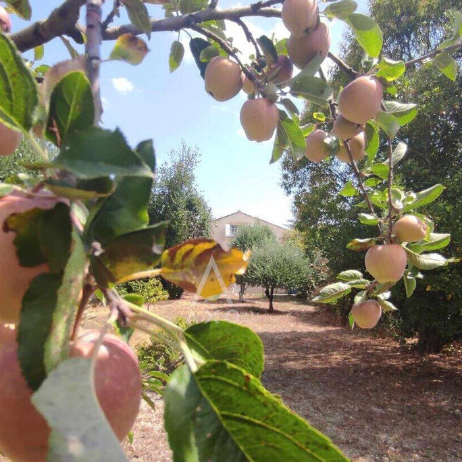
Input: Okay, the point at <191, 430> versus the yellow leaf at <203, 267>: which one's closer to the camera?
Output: the point at <191, 430>
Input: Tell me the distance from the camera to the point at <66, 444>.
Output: 170 mm
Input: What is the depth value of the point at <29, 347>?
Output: 210 mm
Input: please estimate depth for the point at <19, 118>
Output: 238 mm
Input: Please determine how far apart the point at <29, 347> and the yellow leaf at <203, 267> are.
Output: 110 mm
